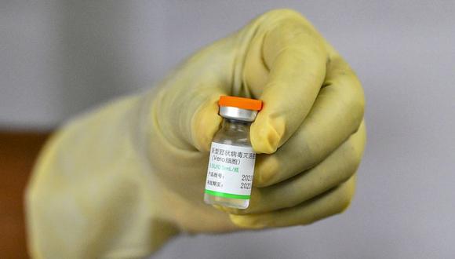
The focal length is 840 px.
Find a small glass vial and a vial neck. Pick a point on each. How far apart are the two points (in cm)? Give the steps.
Small glass vial: at (232, 155), depth: about 28.9 cm
Vial neck: at (236, 125), depth: about 30.0 cm
Difference across the image: about 1.0 cm
Depth difference = 30.0 - 28.9 = 1.1 cm
Straight-line distance = sqrt(difference across the image^2 + depth difference^2) = sqrt(1.0^2 + 1.1^2) = 1.5 cm
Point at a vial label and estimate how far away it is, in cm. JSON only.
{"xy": [230, 171], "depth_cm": 28.8}
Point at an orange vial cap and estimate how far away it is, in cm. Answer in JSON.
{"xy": [240, 103], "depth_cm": 28.9}
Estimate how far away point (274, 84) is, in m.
0.308
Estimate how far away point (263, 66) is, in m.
0.363
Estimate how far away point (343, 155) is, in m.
0.339
